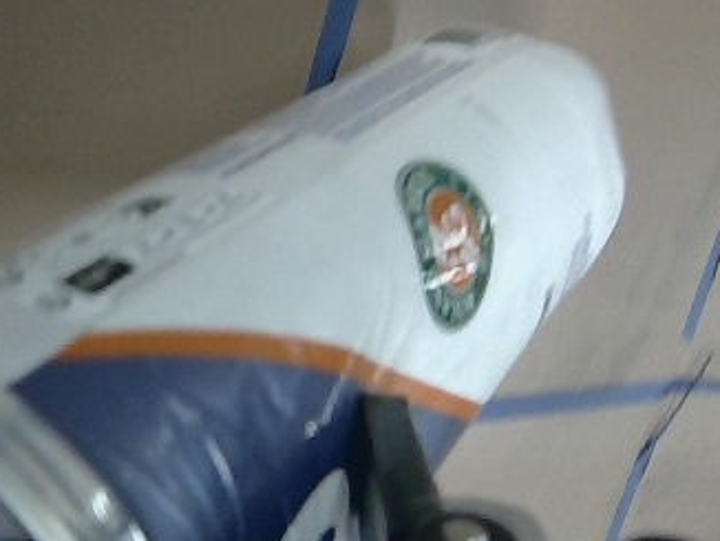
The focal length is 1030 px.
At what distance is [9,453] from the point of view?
10.8 centimetres

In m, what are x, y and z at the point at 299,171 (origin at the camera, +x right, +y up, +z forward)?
(-0.010, 0.016, 0.169)

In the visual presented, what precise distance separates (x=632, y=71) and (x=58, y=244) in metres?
0.27

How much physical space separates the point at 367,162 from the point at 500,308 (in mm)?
37

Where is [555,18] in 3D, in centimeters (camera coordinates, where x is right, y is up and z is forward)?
(6.1, 7.9, 32.9)

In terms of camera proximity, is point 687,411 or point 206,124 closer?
point 206,124

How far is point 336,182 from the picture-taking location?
169 mm

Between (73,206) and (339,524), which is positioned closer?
(339,524)

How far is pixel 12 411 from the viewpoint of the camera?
0.365ft

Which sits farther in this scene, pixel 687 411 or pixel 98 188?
pixel 687 411

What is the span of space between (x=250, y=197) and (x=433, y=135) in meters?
0.05

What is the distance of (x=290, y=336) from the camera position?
0.460 feet

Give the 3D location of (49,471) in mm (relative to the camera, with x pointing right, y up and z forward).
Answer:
(-33, -21, 107)

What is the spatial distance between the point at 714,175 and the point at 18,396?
368 mm

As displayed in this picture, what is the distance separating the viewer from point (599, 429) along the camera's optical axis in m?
0.45

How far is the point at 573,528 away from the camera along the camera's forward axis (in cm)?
47.1

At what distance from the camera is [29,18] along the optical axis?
0.705ft

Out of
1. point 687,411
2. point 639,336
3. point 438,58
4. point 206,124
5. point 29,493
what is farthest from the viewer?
point 687,411

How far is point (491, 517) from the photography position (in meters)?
0.12

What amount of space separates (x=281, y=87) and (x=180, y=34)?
0.118 ft

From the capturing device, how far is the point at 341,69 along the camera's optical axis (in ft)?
0.92

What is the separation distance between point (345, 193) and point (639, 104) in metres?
0.24

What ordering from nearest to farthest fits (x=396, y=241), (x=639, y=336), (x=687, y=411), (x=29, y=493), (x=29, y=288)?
(x=29, y=493)
(x=29, y=288)
(x=396, y=241)
(x=639, y=336)
(x=687, y=411)
